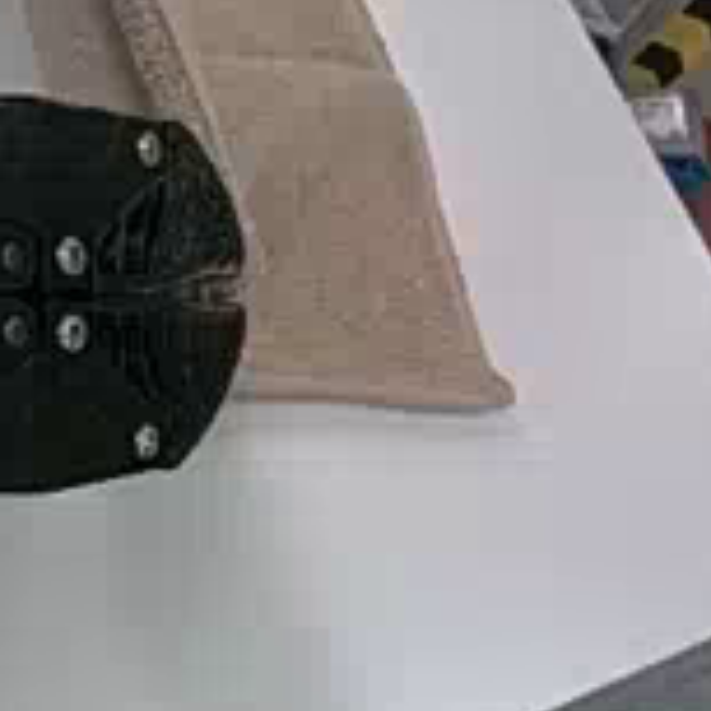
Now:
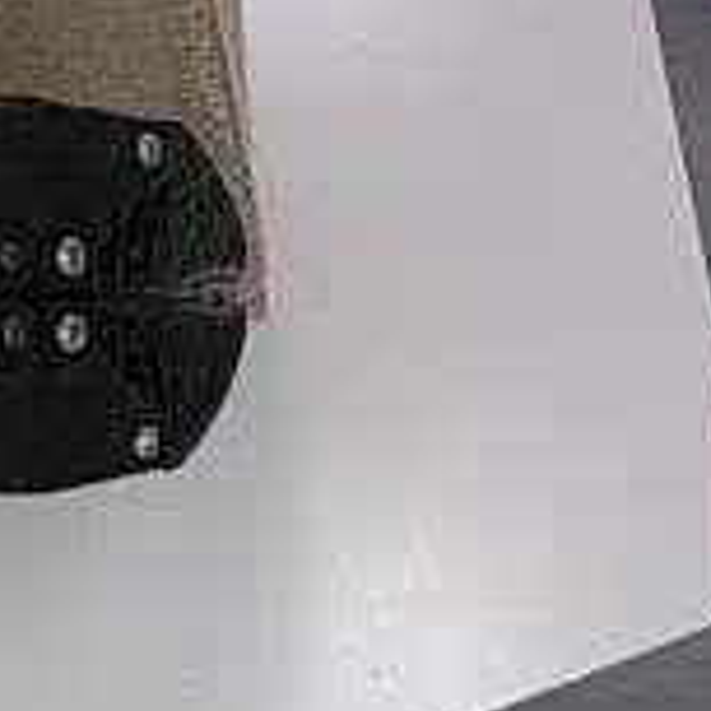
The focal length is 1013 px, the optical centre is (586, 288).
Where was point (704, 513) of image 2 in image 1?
out of view
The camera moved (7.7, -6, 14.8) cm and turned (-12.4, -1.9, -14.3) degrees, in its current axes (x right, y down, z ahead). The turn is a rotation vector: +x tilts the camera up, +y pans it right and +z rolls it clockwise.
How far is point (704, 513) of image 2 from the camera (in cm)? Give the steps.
Same point in image 1: out of view, so can't triangulate
Estimated depth ≈ 41.2 cm
